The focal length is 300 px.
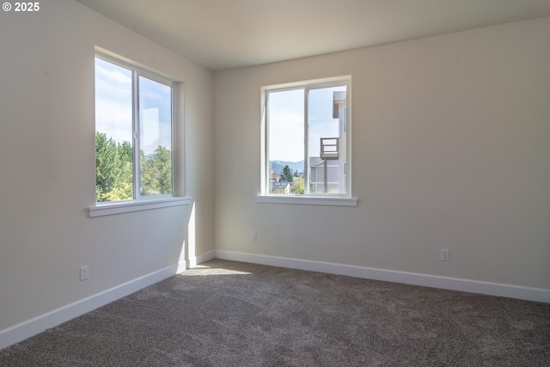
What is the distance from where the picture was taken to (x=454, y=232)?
3.16 m

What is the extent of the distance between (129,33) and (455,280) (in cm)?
419

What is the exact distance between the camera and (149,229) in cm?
332

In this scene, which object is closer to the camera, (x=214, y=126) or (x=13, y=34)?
(x=13, y=34)

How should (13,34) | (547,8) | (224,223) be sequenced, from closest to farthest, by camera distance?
(13,34), (547,8), (224,223)

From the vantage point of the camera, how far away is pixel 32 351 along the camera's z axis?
2.04 meters

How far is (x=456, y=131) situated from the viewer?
122 inches

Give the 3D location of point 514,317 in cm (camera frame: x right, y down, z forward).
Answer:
(200, 112, 252)

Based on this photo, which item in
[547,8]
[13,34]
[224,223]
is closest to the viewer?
[13,34]

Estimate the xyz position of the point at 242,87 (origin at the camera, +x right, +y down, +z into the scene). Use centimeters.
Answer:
(-45, -133, 417)

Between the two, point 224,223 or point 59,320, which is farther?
point 224,223

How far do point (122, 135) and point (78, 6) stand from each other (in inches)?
45.0

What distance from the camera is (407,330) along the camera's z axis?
2.31m

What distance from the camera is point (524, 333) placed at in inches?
89.7

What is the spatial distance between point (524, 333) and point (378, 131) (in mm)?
2194

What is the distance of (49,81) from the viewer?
2352mm

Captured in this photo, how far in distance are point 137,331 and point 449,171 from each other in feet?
10.7

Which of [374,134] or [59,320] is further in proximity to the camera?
[374,134]

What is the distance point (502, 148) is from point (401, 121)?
3.17 ft

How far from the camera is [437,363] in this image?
1904 mm

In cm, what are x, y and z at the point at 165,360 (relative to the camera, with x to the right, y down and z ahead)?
(-71, 114, 194)

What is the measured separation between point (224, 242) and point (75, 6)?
313 cm

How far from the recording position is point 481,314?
2586 millimetres
